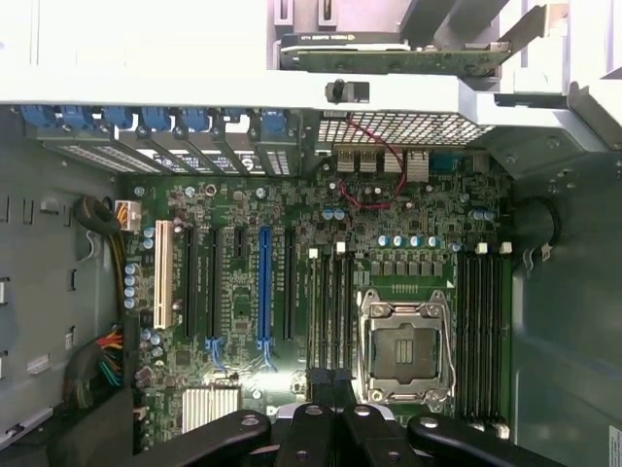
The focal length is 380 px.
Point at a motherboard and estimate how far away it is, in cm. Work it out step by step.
Position in the image: (262, 281)
Edge pixels: (129, 313), (506, 284)
Size in pixels = sqrt((506 - 129)**2 + (313 - 284)**2) = 378 px
True size ~ 31.8 cm
Depth = focal length * true size / size in pixels = 380 * 31.8 / 378 = 32.0 cm
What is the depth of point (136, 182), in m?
0.32
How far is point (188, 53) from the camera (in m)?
0.33
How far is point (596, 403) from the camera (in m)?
0.23
